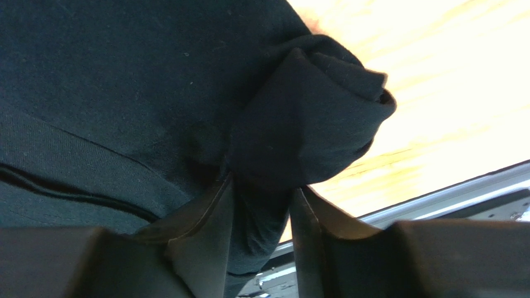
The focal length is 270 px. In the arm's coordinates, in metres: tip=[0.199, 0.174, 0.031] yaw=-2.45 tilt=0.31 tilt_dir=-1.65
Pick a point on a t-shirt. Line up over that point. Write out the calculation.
T-shirt: pixel (311, 130)
Where the gripper would land: (260, 178)
Gap right in the image: about 0.022 m
Gap up in the image: about 0.038 m
Image right, in the arm's axes = (cos(yaw), sin(yaw)) = (cos(-2.45), sin(-2.45)) = (-0.770, -0.638)
Image up, in the arm's axes = (-sin(yaw), cos(yaw)) = (0.638, -0.770)
Move = gap right * image right + gap up * image up = 0.022 * (-0.770, -0.638) + 0.038 * (0.638, -0.770) = (0.007, -0.043) m
New position = tip + move = (0.199, 0.174) + (0.007, -0.043) = (0.206, 0.131) m
Distance to move = sqrt(0.007^2 + (-0.043)^2) = 0.044 m
Already lined up (within 0.02 m)? 0.044 >= 0.02, so no
